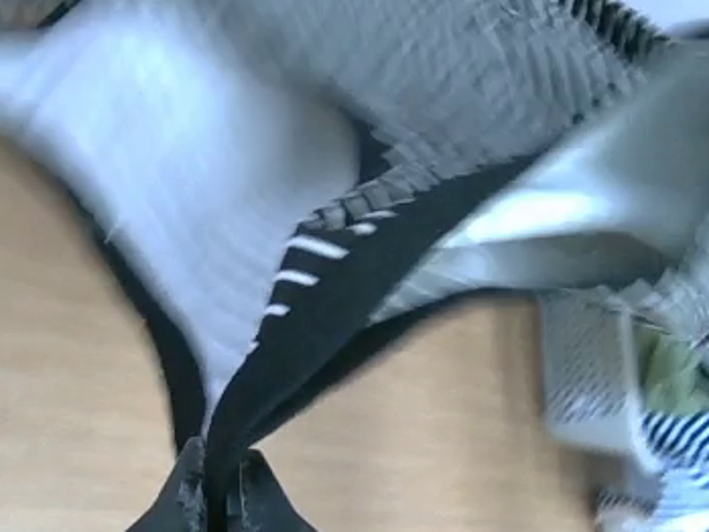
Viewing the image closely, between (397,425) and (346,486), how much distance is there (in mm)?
75

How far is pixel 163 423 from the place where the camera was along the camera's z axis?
0.468 metres

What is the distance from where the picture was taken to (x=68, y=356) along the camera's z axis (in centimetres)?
43.3

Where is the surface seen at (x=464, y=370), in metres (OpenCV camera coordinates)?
(0.093, 0.091, 0.700)

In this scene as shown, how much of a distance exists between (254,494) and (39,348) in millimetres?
353

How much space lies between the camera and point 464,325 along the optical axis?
28.14 inches

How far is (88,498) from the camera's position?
1.376 feet

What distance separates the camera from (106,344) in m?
0.452

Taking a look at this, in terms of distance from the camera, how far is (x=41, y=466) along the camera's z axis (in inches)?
15.92

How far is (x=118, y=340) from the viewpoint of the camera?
0.459 meters

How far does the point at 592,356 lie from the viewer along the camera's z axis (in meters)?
0.733

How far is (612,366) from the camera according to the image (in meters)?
0.709

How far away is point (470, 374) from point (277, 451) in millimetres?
235

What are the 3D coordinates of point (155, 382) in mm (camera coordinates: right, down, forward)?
(-121, 71, 471)

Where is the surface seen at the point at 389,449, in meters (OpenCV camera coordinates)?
(0.026, 0.140, 0.608)

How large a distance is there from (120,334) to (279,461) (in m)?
0.143

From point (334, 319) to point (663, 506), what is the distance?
63.7 cm
